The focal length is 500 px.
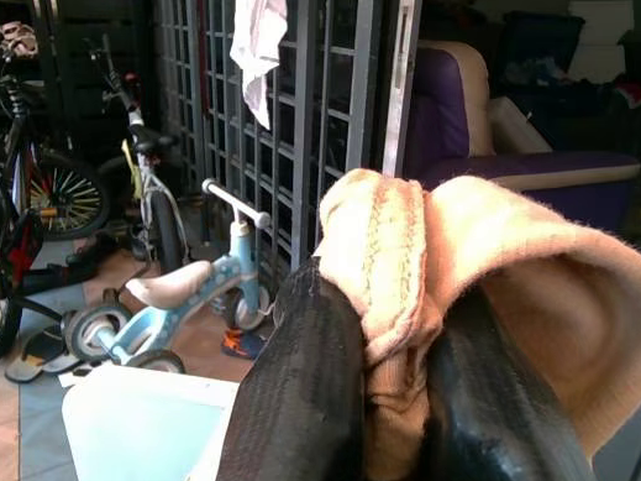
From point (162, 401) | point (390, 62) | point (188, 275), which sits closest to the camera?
point (162, 401)

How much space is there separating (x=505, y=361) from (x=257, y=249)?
1429mm

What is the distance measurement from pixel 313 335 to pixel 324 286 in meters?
0.011

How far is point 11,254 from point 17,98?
21.92 inches

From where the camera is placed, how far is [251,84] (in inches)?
49.63

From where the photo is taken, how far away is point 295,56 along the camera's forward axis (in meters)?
1.210

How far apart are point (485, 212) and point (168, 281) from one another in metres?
1.268

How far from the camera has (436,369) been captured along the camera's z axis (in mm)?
64

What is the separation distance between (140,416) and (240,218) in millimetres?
989

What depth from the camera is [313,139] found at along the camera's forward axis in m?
1.227

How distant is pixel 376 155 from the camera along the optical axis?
3.637 ft

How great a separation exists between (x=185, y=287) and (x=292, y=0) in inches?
28.97

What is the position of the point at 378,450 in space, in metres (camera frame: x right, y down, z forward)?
(0.008, 0.028, 0.066)

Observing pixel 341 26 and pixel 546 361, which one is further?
pixel 341 26

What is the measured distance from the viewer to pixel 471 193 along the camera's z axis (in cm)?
8.0

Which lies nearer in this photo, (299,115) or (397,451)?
(397,451)

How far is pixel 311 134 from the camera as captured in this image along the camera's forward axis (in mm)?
1209

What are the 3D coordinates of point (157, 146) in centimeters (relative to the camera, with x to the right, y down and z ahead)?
(-49.7, -28.7, 154.5)

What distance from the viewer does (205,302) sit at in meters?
1.349

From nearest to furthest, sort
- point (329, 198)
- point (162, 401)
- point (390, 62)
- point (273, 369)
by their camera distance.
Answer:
point (273, 369)
point (329, 198)
point (162, 401)
point (390, 62)

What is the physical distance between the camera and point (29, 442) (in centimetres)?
112.8

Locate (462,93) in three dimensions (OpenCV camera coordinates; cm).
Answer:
(36.6, -37.7, 126.8)

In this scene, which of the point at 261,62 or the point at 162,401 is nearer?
the point at 162,401
